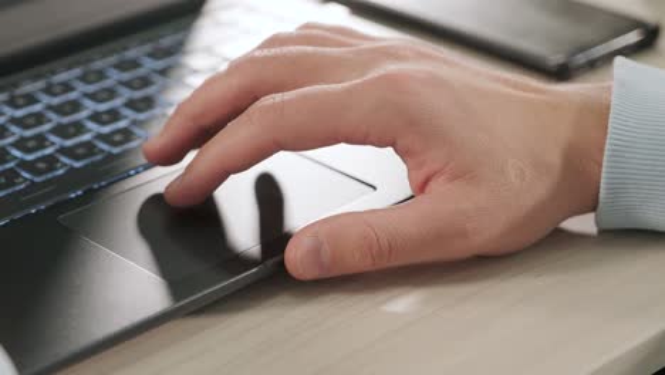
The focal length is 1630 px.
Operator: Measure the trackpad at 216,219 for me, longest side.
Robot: 10.1 centimeters
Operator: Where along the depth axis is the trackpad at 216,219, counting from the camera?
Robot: 53.7 centimeters
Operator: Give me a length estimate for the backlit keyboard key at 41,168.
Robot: 1.8 centimeters
